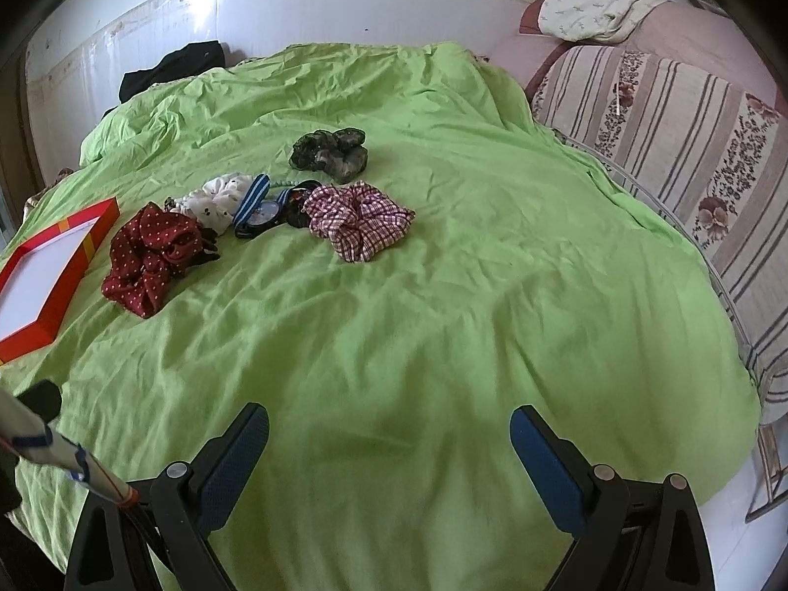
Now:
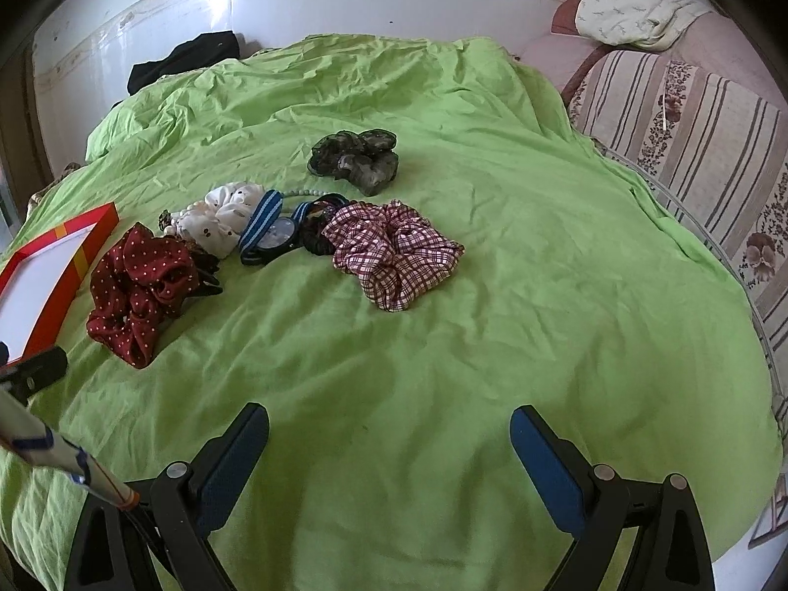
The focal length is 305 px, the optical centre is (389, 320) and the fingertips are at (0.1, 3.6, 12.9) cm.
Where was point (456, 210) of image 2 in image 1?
[415, 191]
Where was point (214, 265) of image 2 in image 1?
[213, 238]
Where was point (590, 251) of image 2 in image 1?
[537, 219]
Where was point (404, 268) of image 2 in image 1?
[365, 229]
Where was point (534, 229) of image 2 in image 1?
[484, 202]
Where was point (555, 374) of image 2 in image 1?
[492, 300]
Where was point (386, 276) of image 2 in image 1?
[350, 235]
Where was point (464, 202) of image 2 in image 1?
[423, 184]
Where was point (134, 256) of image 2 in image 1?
[149, 225]
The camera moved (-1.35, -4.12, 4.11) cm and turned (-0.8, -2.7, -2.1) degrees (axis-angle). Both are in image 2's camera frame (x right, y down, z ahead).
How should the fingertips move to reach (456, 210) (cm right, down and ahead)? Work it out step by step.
In image 1: (415, 191)
Lens distortion: too large to triangulate
Depth ≈ 26.4 cm
Right of the camera ≈ 6.3 cm
Down from the camera ≈ -10.1 cm
Offset = (right, down, depth) - fingertips = (6.3, -10.1, 26.4) - (0.1, 3.6, 12.9) = (6.2, -13.7, 13.5) cm
If I closed now, would that point be between the fingertips? no
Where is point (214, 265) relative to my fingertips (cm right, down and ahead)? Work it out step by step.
In image 1: (213, 238)
Lens distortion: too large to triangulate
Depth ≈ 19.2 cm
Right of the camera ≈ -12.6 cm
Down from the camera ≈ -4.0 cm
Offset = (right, down, depth) - fingertips = (-12.6, -4.0, 19.2) - (0.1, 3.6, 12.9) = (-12.7, -7.6, 6.3) cm
If I closed now, would that point be between the fingertips? no
